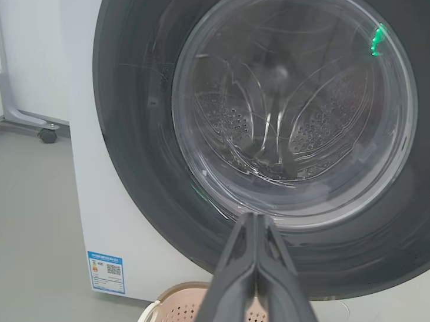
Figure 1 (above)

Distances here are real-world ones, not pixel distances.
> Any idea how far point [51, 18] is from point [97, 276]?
roughly 77.2 cm
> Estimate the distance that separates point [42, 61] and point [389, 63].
My estimate is 99.1 cm.
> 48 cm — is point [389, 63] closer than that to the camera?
yes
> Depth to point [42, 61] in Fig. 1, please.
Looks like 98.0 cm.
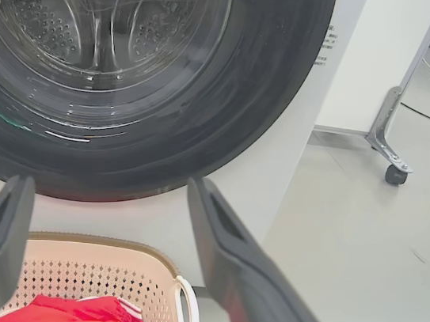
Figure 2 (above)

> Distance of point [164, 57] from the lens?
About 43.8 cm.
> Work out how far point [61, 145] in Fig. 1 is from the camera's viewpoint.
Roughly 102.9 cm.
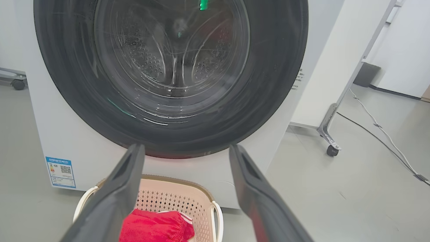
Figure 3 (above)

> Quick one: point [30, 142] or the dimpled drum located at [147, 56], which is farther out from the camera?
My answer is point [30, 142].
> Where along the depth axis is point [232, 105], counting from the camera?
Approximately 44.8 cm.
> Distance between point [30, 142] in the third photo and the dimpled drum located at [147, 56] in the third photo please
Around 50.8 cm.
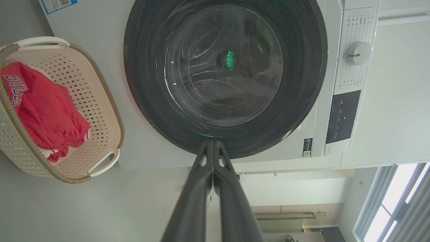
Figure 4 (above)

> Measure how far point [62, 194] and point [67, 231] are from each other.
roughly 10.4 cm
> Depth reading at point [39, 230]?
That's 35.0 cm.
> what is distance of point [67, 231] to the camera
Looks like 41.7 cm.
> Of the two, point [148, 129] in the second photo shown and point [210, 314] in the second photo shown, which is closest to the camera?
I'd say point [148, 129] in the second photo shown.
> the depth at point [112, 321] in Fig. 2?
Maybe 45.4 cm.
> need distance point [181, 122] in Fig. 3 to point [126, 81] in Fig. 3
Around 14.6 cm, point to point.
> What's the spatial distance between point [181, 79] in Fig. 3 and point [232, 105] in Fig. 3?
About 12.7 cm.
